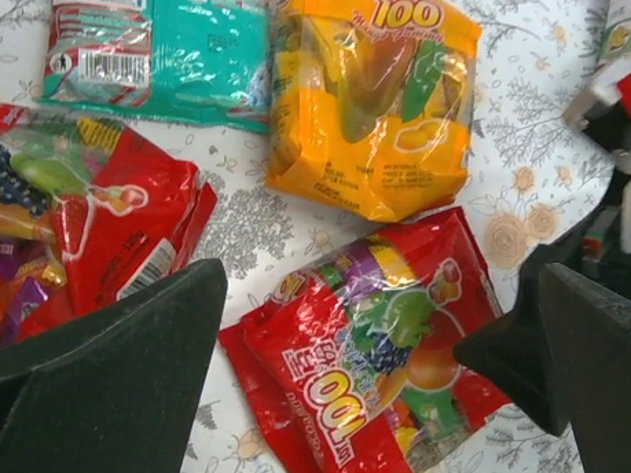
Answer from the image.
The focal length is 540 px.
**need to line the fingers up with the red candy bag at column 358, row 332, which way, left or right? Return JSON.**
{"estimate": "left"}

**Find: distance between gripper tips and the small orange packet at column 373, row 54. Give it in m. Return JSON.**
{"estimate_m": 0.226}

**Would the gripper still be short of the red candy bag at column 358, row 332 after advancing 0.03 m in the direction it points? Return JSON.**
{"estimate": true}

